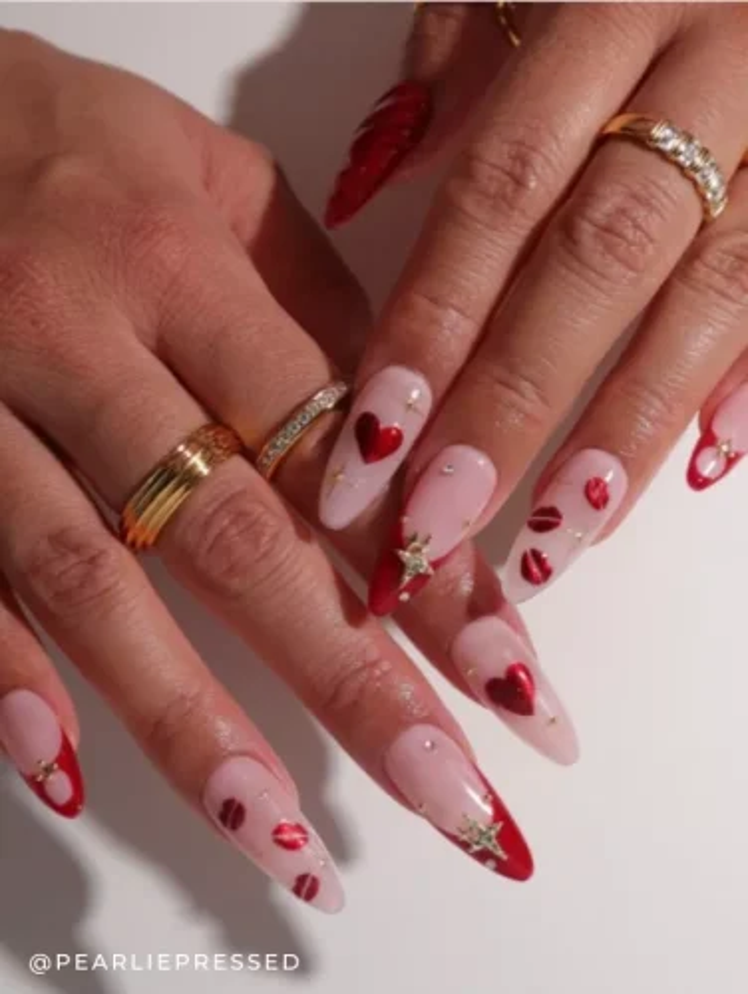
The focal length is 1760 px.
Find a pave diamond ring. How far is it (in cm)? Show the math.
Location: (677, 156)
Opposite edges: (619, 114), (727, 197)
Apparent size = √((727 − 619)² + (197 − 114)²) = 136 px
Actual size ≈ 1.9 cm
Distance from the camera = focal length × actual size ÷ apparent size = 1760 × 1.9 ÷ 136 = 24.6 cm
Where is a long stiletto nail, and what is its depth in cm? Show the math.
Location: (432, 523)
Opposite edges: (374, 613), (480, 452)
Apparent size = √((480 − 374)² + (613 − 452)²) = 193 px
Actual size ≈ 2.5 cm
Distance from the camera = focal length × actual size ÷ apparent size = 1760 × 2.5 ÷ 193 = 22.8 cm
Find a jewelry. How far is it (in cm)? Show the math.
Location: (174, 484)
Opposite edges: (122, 539), (225, 428)
Apparent size = √((225 − 122)² + (539 − 428)²) = 151 px
Actual size ≈ 2.1 cm
Distance from the camera = focal length × actual size ÷ apparent size = 1760 × 2.1 ÷ 151 = 24.5 cm
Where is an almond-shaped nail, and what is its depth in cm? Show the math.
Location: (373, 444)
Opposite edges: (327, 527), (412, 372)
Apparent size = √((412 − 327)² + (527 − 372)²) = 177 px
Actual size ≈ 2.3 cm
Distance from the camera = focal length × actual size ÷ apparent size = 1760 × 2.3 ÷ 177 = 22.9 cm
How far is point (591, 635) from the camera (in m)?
0.265
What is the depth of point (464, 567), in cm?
23.9
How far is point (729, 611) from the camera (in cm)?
26.5
